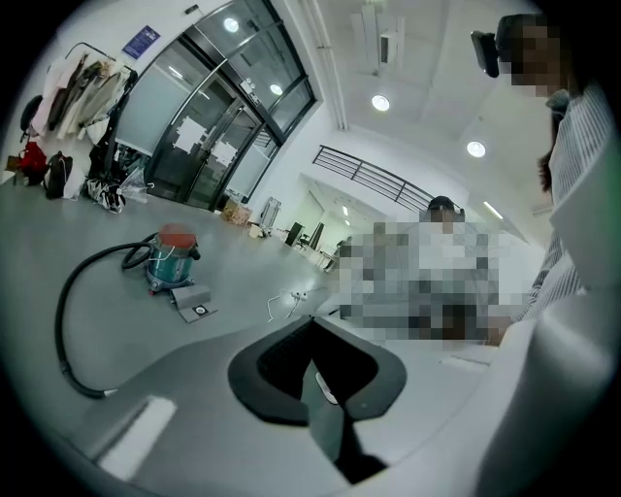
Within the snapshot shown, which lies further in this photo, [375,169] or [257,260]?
[375,169]

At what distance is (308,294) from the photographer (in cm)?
224.1

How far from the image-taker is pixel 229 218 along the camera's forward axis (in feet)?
10.821

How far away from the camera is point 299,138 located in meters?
3.862

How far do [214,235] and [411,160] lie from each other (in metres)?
6.244

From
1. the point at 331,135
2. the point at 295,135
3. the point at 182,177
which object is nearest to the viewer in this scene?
the point at 182,177

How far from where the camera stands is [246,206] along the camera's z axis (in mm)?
3823

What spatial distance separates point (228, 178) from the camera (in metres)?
3.063

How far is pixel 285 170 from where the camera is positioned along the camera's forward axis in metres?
4.268

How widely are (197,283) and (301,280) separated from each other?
1838 mm

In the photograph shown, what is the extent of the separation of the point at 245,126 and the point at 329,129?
353.9 centimetres

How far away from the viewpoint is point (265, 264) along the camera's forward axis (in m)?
2.396

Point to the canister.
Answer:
(171, 260)

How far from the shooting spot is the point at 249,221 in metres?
4.242

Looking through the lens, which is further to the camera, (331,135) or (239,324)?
(331,135)

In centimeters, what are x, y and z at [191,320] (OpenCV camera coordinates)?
(-78.0, 48.3, 74.2)

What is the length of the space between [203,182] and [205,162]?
433 millimetres

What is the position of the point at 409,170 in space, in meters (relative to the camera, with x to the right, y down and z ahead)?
(3.424, -2.666, 4.171)
